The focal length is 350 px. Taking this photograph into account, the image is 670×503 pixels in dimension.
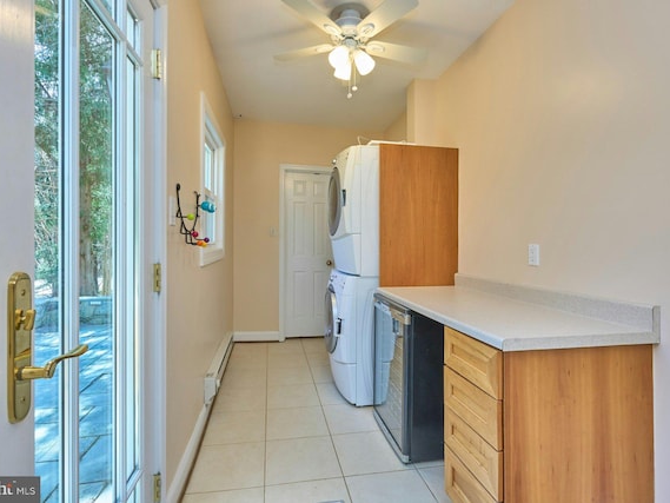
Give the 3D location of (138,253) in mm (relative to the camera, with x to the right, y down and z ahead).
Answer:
(-658, 8, 1167)

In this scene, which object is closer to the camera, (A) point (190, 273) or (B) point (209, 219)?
(A) point (190, 273)

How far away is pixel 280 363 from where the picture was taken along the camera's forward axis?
129 inches

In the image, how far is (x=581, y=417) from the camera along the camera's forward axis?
1.14 metres

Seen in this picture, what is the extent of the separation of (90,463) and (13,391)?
0.51 metres

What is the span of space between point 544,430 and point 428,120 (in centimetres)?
242

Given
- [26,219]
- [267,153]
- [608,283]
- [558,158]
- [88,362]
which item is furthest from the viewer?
[267,153]

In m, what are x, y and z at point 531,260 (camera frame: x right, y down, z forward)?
(1.03, 0.05, 1.82)

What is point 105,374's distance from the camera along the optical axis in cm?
99

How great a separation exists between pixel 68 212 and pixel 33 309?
10.7 inches

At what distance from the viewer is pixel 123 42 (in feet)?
3.47

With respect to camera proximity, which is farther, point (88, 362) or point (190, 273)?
point (190, 273)

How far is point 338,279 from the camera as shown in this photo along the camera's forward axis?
8.43 feet

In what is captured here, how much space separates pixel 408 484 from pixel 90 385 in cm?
144

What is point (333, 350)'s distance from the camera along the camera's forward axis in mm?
2559

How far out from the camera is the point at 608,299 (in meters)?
1.37

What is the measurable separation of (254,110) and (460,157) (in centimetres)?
224

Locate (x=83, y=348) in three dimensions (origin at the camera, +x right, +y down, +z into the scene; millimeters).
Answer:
(-452, 173, 625)

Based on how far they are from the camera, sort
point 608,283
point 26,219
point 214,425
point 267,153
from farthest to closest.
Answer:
point 267,153, point 214,425, point 608,283, point 26,219

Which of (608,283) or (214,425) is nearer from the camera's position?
(608,283)

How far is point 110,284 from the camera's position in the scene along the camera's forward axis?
3.32ft

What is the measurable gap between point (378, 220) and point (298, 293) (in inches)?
79.3

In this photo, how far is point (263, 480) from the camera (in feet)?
5.46
